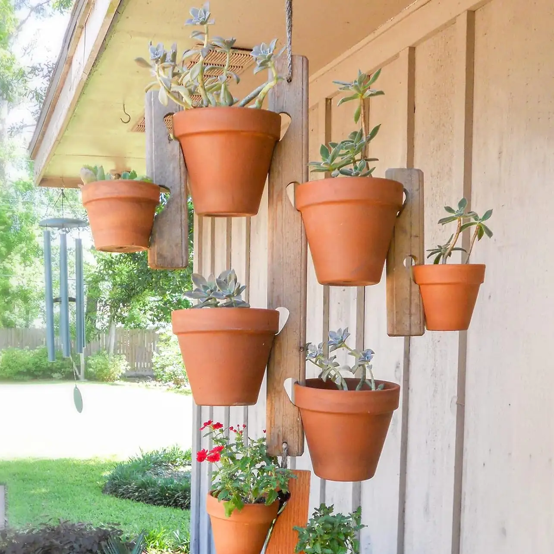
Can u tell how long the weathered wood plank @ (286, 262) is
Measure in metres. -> 0.53 m
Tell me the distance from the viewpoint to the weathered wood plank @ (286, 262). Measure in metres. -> 1.26 m
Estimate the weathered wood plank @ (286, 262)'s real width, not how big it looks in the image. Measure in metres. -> 0.05 m
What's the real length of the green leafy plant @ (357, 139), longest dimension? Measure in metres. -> 0.14 m
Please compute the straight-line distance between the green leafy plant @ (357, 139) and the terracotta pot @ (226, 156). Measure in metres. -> 0.18 m
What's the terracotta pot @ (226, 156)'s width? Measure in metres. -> 0.14 m
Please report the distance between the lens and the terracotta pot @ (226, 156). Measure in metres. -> 1.22 m
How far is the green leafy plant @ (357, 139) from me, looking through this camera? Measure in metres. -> 1.25 m
